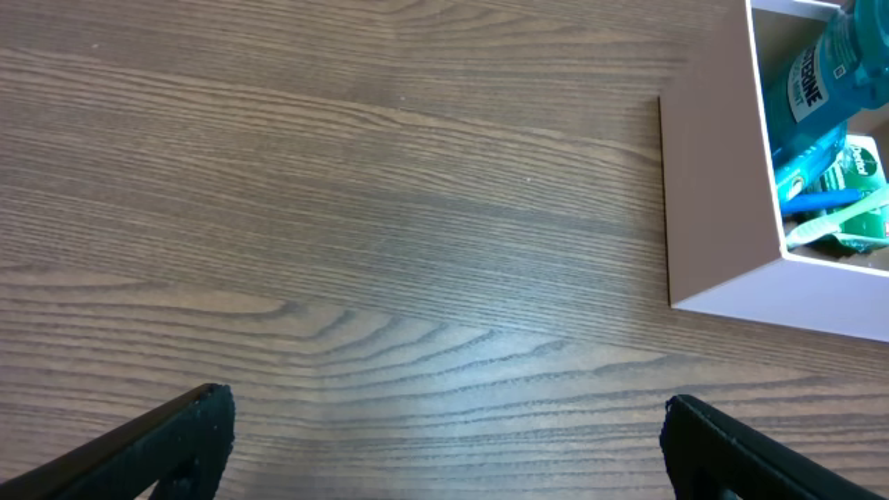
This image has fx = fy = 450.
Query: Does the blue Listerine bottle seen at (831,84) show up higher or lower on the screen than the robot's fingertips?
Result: Higher
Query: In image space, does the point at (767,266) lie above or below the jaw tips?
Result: Above
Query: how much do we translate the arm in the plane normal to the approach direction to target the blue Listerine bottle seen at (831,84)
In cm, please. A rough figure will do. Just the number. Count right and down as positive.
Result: [23, -5]
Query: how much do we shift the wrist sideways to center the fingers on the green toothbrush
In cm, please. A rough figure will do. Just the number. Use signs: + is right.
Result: 27
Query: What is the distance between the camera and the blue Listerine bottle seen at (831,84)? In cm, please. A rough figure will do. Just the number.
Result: 26
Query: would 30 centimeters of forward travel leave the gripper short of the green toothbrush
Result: No
